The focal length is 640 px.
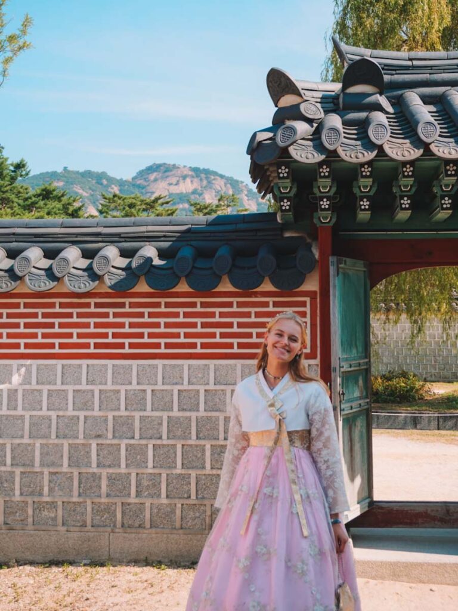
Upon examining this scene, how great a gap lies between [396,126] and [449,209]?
70 cm

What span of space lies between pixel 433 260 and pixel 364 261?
1.69 feet

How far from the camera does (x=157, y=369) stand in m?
4.84

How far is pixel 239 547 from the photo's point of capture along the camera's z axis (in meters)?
2.89

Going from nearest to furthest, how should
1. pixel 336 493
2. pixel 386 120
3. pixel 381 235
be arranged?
pixel 336 493 → pixel 386 120 → pixel 381 235

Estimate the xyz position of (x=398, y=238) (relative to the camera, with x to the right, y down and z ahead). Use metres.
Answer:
(1.26, -0.49, 4.75)

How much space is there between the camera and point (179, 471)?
4.77 metres

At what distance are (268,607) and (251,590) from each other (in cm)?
10

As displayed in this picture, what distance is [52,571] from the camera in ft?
15.3

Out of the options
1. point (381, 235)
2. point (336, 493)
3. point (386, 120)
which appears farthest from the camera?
point (381, 235)

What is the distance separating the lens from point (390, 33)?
1174cm

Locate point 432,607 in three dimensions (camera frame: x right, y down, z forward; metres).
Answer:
(1.27, 1.88, 3.98)

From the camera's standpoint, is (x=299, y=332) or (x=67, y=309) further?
(x=67, y=309)

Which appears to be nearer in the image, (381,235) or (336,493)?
(336,493)

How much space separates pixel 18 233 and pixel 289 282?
2.25 m

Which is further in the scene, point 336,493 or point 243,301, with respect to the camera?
point 243,301

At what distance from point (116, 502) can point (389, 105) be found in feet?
11.3

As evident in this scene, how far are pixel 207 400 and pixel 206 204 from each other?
111 ft

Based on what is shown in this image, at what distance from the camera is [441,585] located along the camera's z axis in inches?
169

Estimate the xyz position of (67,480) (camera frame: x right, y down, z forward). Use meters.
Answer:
(-1.23, 1.33, 4.86)

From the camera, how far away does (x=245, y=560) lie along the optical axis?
2.84 m

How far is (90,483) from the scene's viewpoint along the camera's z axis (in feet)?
15.9

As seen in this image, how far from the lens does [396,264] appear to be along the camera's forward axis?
4.88 m
